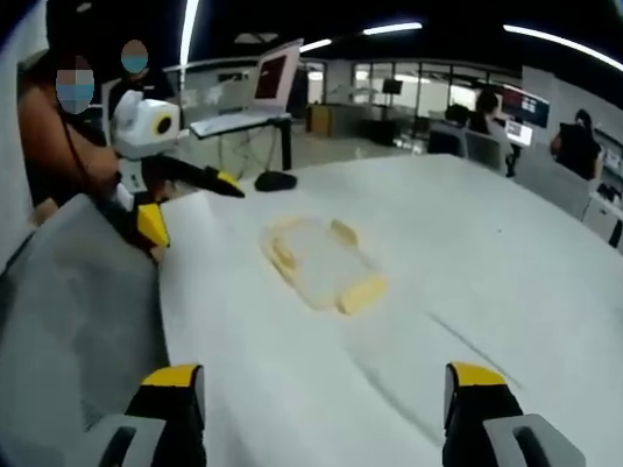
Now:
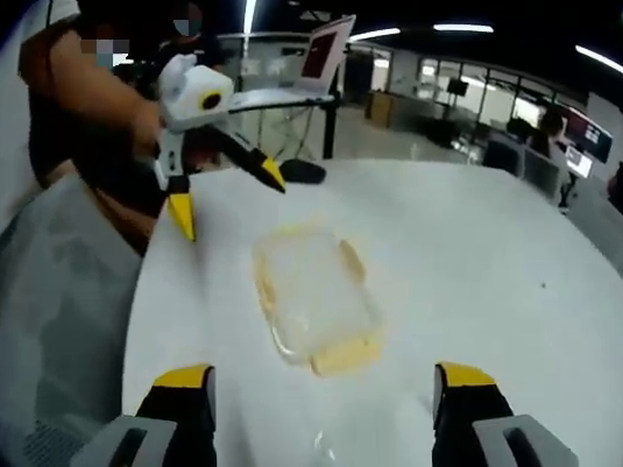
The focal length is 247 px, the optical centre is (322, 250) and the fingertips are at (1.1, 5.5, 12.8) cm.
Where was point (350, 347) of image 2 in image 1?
[363, 291]
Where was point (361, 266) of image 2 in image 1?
[356, 233]
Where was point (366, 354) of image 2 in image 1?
[377, 294]
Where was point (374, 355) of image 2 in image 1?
[383, 294]
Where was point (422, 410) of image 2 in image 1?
[434, 323]
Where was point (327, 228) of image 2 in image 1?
[316, 218]
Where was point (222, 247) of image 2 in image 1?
[231, 240]
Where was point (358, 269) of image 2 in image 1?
[353, 238]
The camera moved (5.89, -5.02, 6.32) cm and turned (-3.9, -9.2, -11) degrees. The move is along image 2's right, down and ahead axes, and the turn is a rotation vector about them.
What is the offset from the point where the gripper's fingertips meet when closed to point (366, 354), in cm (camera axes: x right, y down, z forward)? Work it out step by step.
Match in image 1: (377, 294)
Lens distortion: too large to triangulate
Depth by eye ~ 21.1 cm
Right of the camera ~ 4.0 cm
Down from the camera ~ 9.6 cm
Offset = (right, down, depth) - fingertips = (4.0, 9.6, 21.1) - (1.1, 5.5, 12.8) = (2.9, 4.1, 8.3) cm
Between the fingers? no
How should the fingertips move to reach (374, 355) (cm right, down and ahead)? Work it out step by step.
Match in image 1: (383, 294)
Lens distortion: too large to triangulate
Depth by eye ~ 21.1 cm
Right of the camera ~ 4.8 cm
Down from the camera ~ 9.8 cm
Offset = (right, down, depth) - fingertips = (4.8, 9.8, 21.1) - (1.1, 5.5, 12.8) = (3.7, 4.3, 8.3) cm
Between the fingers? no
